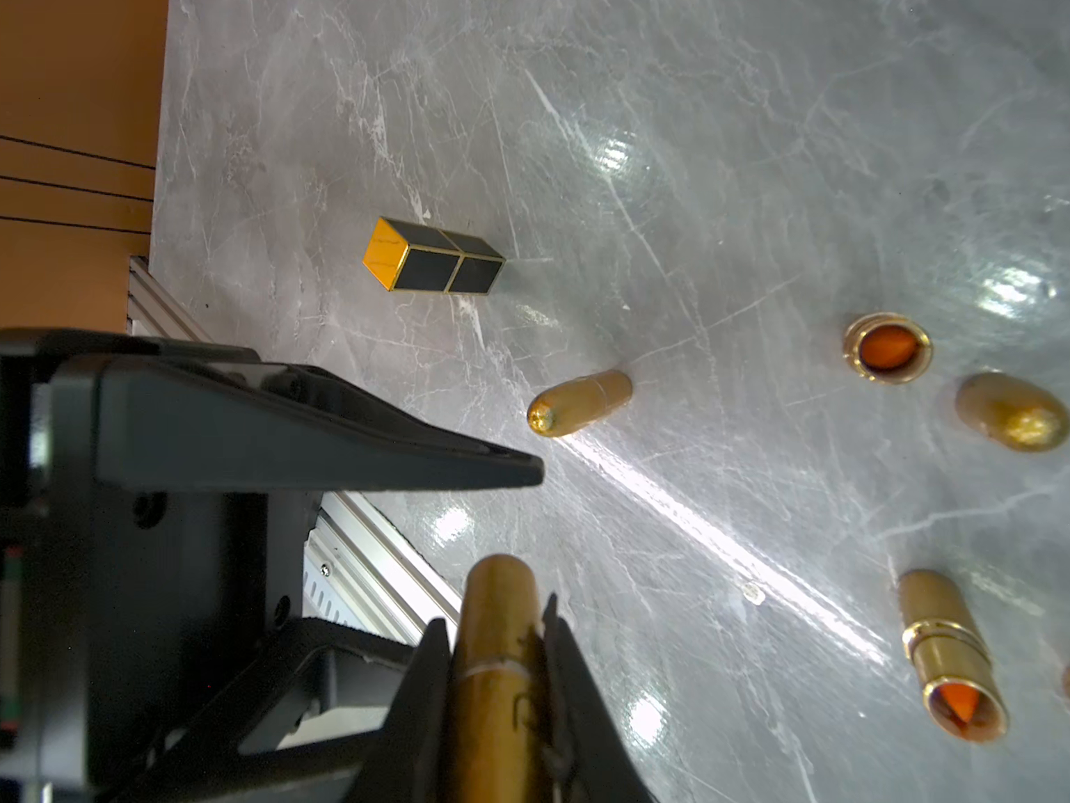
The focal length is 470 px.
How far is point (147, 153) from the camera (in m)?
0.514
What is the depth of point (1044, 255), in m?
0.145
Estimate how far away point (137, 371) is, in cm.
8.3
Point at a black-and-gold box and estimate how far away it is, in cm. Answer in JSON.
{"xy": [422, 259], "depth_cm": 20.9}
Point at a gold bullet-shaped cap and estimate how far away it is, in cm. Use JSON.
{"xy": [941, 639], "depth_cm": 13.7}
